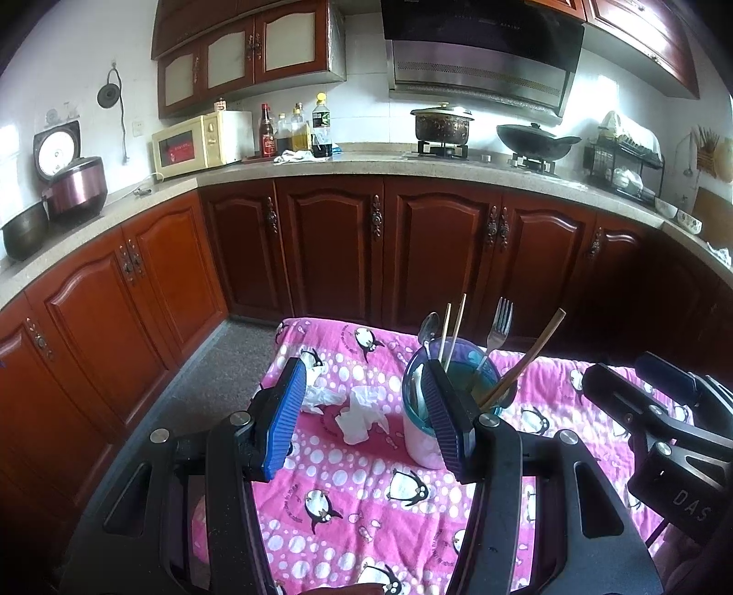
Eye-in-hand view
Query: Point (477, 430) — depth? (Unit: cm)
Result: 7.4 cm
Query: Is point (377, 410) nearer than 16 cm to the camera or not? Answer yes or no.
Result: No
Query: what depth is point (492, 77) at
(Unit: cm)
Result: 89.3 cm
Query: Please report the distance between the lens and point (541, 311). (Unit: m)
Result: 0.983 m
